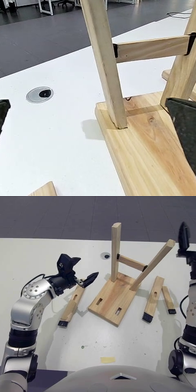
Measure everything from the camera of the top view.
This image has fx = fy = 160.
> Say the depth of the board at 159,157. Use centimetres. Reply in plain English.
The board at 159,157 is at a depth of 21.2 cm.
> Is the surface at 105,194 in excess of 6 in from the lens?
Yep
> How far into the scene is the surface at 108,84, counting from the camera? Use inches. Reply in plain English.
Looking through the camera, the surface at 108,84 is about 8.5 in away.
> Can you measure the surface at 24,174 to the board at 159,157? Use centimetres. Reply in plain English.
The surface at 24,174 and the board at 159,157 are 18.5 cm apart.
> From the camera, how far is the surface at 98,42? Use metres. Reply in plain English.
The distance between the lens and the surface at 98,42 is 0.184 m.
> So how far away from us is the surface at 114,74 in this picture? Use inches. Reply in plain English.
Seen from the camera, the surface at 114,74 lies at a depth of 8.3 in.
